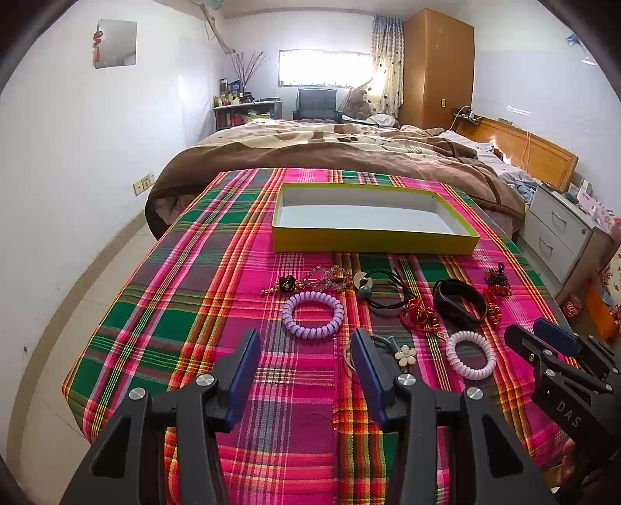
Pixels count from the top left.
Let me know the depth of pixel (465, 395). It's 6.2 centimeters away.
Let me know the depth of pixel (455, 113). It's 161.0 centimeters away.
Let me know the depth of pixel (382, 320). It's 20.5 centimeters away.
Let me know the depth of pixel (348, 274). It's 24.4 centimeters away.
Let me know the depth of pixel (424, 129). It's 183.1 centimeters away.
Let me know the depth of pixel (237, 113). It's 226.6 centimeters away.
